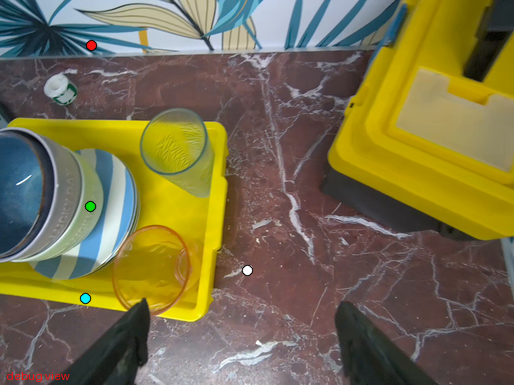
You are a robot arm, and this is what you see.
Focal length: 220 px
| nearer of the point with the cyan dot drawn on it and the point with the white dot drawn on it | point with the cyan dot drawn on it |
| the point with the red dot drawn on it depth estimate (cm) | 48.3 |
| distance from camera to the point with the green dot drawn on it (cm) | 28.2 |
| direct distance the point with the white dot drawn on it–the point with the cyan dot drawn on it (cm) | 21.8 |
